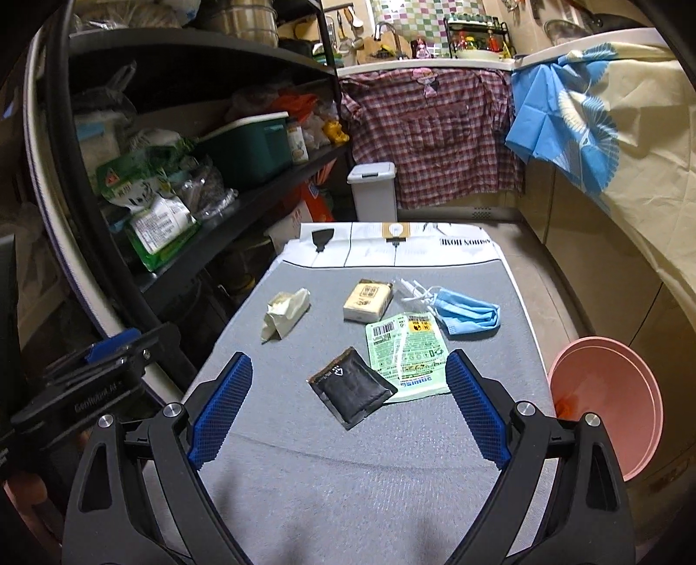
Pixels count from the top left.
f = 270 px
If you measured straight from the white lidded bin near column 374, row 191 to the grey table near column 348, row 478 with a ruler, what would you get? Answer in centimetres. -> 100.5 centimetres.
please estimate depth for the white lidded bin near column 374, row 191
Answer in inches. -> 40.7 inches.
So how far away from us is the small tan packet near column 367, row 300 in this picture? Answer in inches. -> 15.0 inches.
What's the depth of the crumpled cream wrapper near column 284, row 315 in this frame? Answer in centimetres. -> 37.2 centimetres.
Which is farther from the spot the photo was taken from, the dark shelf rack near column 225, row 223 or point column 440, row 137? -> Point column 440, row 137.
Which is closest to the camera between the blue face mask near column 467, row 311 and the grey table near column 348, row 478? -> The grey table.
